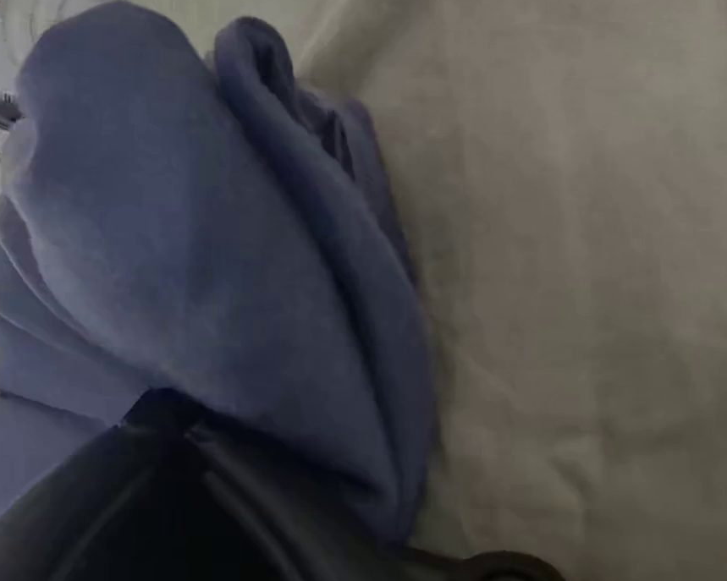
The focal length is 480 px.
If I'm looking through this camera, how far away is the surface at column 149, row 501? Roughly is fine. approx. 7 centimeters
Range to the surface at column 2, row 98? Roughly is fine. approx. 92 centimeters
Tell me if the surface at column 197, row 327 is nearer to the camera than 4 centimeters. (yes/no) no
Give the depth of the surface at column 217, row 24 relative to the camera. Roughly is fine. approx. 20 centimeters
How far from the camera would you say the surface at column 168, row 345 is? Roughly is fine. approx. 8 centimeters
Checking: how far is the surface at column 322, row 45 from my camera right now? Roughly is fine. approx. 13 centimeters
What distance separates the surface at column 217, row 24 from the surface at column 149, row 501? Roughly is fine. approx. 21 centimeters
